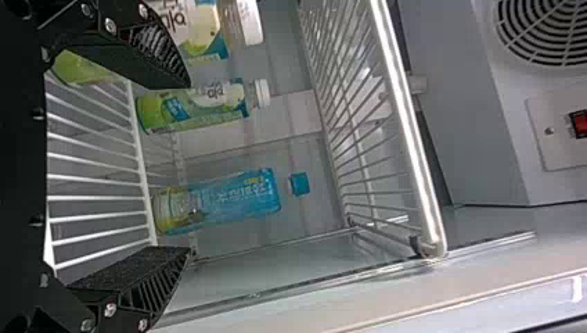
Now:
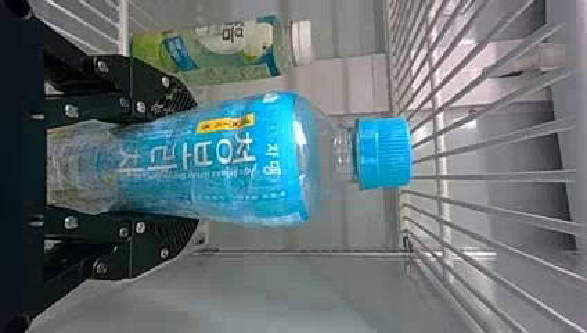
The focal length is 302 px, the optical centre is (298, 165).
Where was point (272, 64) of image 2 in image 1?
[244, 110]
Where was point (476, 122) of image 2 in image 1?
[381, 128]
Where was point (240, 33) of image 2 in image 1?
[221, 92]
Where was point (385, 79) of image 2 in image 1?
[316, 107]
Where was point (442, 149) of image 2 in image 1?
[361, 150]
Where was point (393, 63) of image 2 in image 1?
[320, 96]
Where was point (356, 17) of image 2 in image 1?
[287, 64]
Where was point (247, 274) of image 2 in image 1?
[244, 263]
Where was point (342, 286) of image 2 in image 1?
[315, 251]
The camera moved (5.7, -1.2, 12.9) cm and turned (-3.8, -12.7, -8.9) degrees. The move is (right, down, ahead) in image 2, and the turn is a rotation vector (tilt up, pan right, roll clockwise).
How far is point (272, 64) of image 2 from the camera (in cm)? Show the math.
In image 1: (244, 110)
Lens distortion: small
Corrected for the turn = (244, 110) rotated by (3.8, 12.7, 8.9) degrees = (322, 87)
Disparity in x = 322 − 272 = 50 px
Pixels from centre = 322 − 298 = 24 px
Depth = (focal length × move right − pixels from centre × move ahead) / disparity = (302 × 5.7 − 24 × 12.9) / 50 = (1721.4 − 309.6) / 50 = 1411.8 / 50 = 28.2 cm
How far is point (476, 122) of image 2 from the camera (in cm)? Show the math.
In image 1: (381, 128)
Lens distortion: small
Corrected for the turn = (381, 128) rotated by (3.8, 12.7, 8.9) degrees = (467, 123)
Disparity in x = 467 − 476 = -9 px, too small to triangulate
Depth ≈ 40.2 cm
